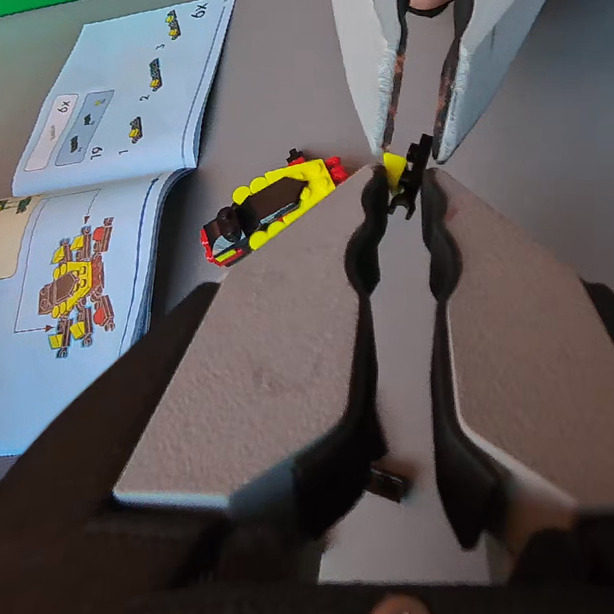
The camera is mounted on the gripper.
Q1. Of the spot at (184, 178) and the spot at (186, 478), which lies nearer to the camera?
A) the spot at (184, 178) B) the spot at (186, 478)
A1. B)

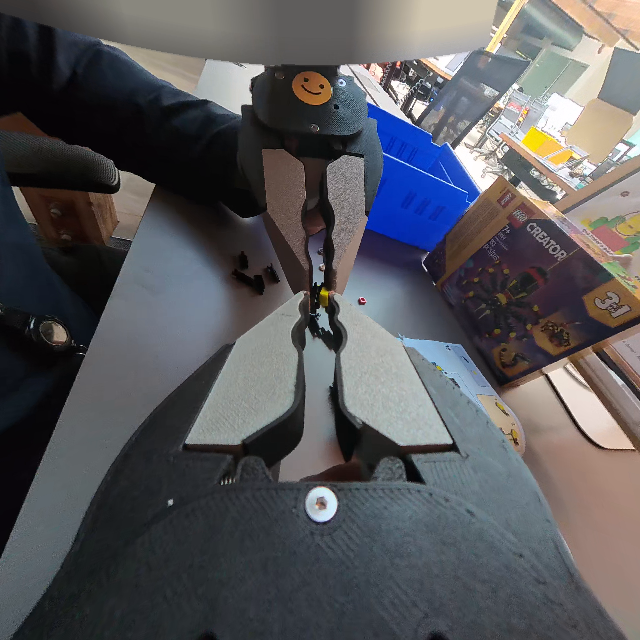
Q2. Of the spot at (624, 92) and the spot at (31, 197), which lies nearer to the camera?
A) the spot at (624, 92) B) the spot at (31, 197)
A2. B)

